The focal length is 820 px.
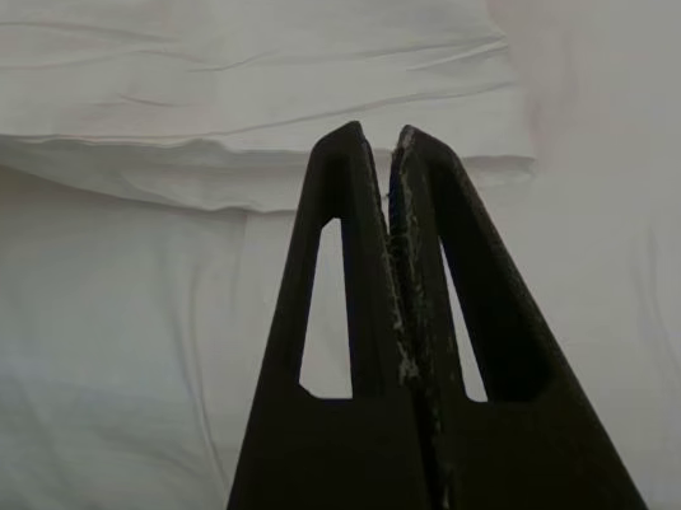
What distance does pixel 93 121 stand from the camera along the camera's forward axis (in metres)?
0.295

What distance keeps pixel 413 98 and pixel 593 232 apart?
0.317ft

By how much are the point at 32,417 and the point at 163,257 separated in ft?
0.279

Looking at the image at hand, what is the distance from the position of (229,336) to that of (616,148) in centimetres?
20.0

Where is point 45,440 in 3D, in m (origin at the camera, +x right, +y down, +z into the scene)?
(-0.123, 0.077, 0.348)

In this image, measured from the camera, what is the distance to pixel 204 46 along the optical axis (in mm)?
340

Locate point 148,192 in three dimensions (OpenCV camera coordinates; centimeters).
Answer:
(-8.2, -2.7, 34.8)

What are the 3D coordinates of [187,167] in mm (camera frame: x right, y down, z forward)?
(-62, -36, 333)

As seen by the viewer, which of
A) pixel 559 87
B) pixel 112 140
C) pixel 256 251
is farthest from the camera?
pixel 559 87

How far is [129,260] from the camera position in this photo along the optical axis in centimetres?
35.6

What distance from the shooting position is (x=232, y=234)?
360 mm

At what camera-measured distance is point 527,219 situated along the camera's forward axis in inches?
14.16

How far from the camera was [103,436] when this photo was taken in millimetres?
342

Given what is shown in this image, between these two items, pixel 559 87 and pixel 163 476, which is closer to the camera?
pixel 163 476

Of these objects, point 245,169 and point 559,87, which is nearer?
point 245,169

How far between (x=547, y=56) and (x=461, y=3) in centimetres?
10.0

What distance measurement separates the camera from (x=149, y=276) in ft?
1.152

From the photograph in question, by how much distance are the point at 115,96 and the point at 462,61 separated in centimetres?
14.9

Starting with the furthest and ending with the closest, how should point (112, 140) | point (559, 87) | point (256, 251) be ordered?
point (559, 87), point (256, 251), point (112, 140)

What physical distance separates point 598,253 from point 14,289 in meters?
0.249

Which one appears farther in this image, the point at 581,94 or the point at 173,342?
the point at 581,94

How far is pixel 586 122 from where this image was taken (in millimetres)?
400

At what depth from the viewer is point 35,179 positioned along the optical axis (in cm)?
38.0
